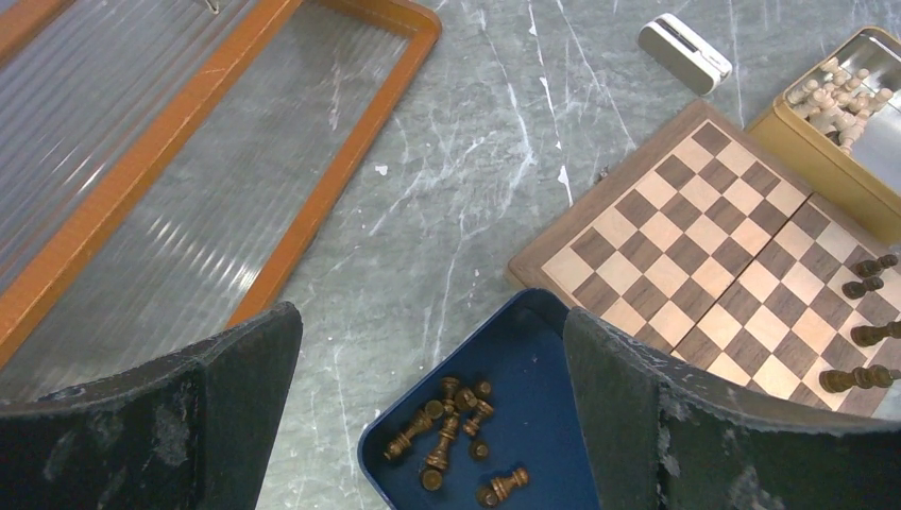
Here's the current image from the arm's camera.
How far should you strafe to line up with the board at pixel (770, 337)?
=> Right: 276 mm
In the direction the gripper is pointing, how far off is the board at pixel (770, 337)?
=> 112 mm
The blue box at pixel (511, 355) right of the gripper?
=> Yes
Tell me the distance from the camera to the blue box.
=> 383 mm
